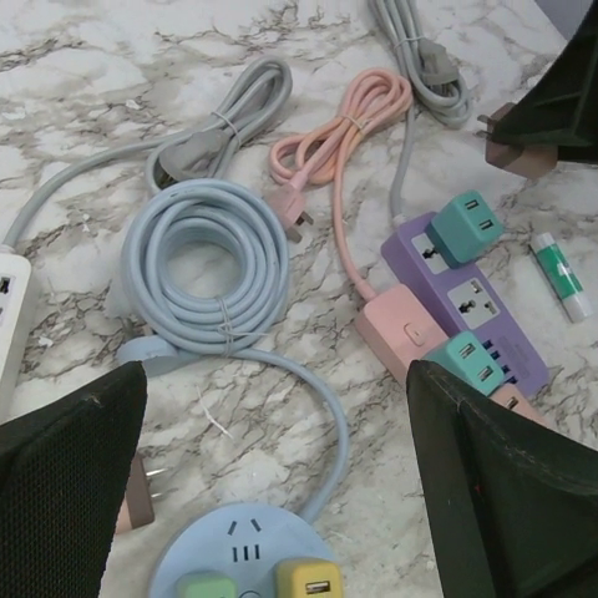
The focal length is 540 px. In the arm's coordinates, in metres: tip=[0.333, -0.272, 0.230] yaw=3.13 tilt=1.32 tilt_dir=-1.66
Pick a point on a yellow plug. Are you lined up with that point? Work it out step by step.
Yellow plug: pixel (303, 572)
Where the gripper would land if lowered vertically: (192, 475)
Offset right in the image ≈ 0.051 m
Offset up in the image ≈ -0.053 m
Image right, in the arm's axes = (cos(yaw), sin(yaw)) = (cos(3.13), sin(3.13)) = (-1.000, 0.012)
Image up, in the arm's axes = (-sin(yaw), cos(yaw)) = (-0.012, -1.000)
Move = offset right × image right + offset up × image up = 0.051 × (-1.000, 0.012) + (-0.053) × (-0.012, -1.000) = (-0.050, 0.054) m
New position = tip + move = (0.333, -0.272) + (-0.050, 0.054) = (0.283, -0.218) m
Length of the move = √((-0.050)² + 0.054²) = 0.074 m
Lined up (within 0.02 m)? 0.074 ≥ 0.02, so no
